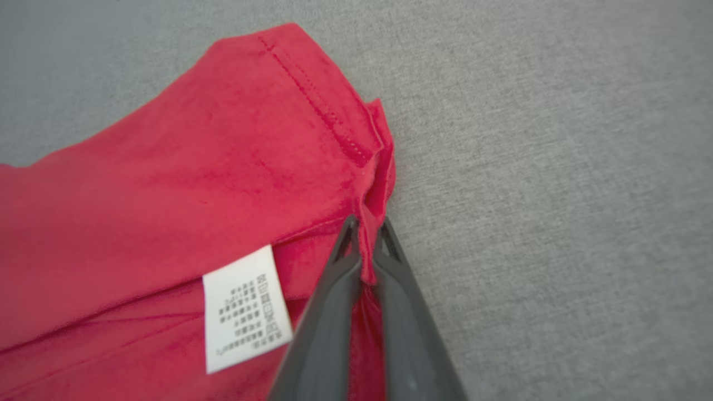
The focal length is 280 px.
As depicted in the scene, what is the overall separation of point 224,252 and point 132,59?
0.519 feet

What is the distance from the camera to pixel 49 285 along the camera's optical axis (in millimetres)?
107

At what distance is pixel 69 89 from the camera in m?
0.168

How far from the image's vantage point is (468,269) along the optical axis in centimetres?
9.5

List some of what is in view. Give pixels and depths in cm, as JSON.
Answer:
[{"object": "garment", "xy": [223, 156], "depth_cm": 12.0}]

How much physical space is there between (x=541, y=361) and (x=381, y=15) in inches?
6.77

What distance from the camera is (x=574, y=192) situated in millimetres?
100

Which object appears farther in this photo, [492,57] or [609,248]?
[492,57]

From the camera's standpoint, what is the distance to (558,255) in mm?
93

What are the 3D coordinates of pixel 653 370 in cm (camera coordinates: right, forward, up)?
(9.1, 7.8, -5.2)

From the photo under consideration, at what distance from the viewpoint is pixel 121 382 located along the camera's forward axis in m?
0.094

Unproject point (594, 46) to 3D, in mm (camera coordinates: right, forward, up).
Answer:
(112, 124, 72)

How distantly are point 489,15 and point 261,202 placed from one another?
14.8 centimetres

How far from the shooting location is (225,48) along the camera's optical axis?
0.135 m

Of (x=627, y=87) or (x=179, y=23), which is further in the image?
(x=179, y=23)

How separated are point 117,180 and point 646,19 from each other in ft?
0.876

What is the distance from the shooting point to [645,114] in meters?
0.108
